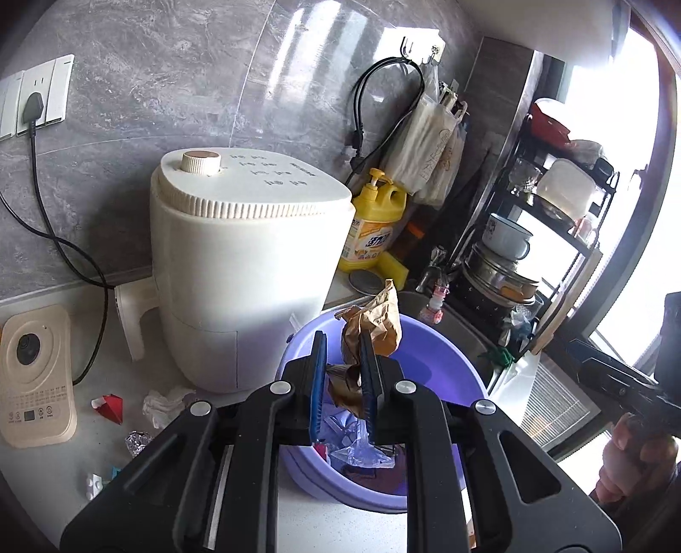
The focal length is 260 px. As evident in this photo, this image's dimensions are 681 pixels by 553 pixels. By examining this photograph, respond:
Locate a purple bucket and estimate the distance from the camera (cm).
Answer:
[443, 362], 25.4 cm

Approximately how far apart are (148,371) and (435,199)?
0.693 m

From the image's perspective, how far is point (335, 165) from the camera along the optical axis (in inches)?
19.09

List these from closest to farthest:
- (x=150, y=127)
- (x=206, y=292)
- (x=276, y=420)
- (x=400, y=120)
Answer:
(x=276, y=420) < (x=206, y=292) < (x=150, y=127) < (x=400, y=120)

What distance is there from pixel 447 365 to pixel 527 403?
395 mm

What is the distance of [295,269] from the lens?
9.04 inches

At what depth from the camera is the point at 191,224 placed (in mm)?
157

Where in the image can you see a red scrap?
(110, 406)

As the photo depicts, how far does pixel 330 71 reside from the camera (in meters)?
0.343

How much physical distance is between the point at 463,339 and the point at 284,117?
0.616 metres

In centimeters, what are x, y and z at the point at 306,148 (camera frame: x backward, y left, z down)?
(-42.2, 5.8, -21.9)

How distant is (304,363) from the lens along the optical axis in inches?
3.74

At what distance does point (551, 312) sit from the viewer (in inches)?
19.29

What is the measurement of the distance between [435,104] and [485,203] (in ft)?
1.002

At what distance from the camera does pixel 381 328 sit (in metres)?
0.128

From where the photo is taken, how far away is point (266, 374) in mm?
301

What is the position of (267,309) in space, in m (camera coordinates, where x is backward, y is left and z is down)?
(-0.232, 0.066, 0.034)

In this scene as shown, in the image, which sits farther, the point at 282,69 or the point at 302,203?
the point at 282,69

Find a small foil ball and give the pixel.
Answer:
(138, 440)

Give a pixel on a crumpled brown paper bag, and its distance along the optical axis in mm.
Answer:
(375, 328), 126 mm

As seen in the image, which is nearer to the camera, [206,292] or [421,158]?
[206,292]
